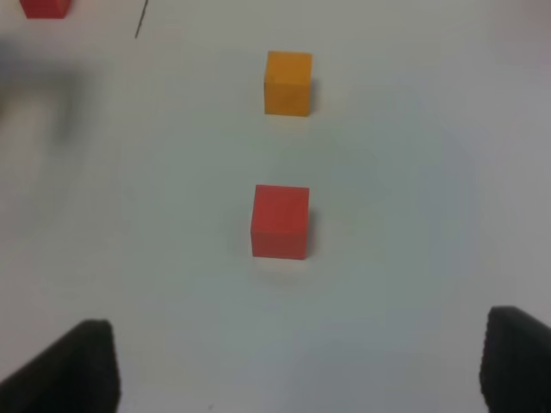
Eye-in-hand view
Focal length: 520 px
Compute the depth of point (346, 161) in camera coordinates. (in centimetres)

about 45.5 cm

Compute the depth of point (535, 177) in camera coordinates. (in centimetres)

about 44.6 cm

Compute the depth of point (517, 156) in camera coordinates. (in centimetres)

about 46.0 cm

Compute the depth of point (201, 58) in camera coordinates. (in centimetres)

about 53.0 cm

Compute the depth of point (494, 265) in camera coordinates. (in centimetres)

about 39.8 cm

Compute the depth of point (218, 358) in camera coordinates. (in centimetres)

about 35.4 cm

